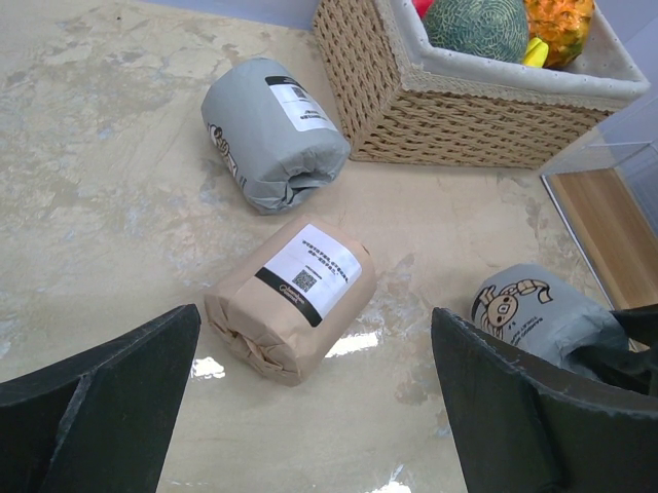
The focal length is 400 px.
**If columns are counted from the image's right edge, is the green fruit @ x=480, y=28's column number minus the grey paper towel roll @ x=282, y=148's negative or positive?**
negative

**Which side edge of the image is the green fruit @ x=480, y=28 not nearer to than the grey paper towel roll, right or left?**
left

